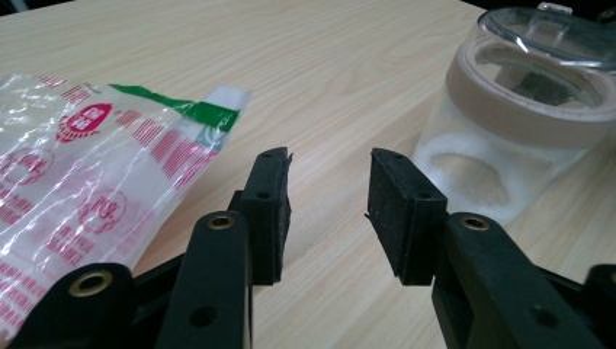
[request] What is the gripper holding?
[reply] Nothing, it's empty
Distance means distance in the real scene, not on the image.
[request] Work out how far point x=610, y=179 is from point x=257, y=322.
[reply] approx. 27.5 centimetres
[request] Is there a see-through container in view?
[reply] Yes, on the right
[request] Find out if the bag @ x=89, y=166 is farther than 20 centimetres from the camera
Write 1 for yes and 0 for no.
[reply] 0
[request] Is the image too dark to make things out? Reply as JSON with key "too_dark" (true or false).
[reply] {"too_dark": false}
[request] Next, the distance between the bag @ x=89, y=166 and point x=358, y=287.
[reply] approx. 14.7 centimetres
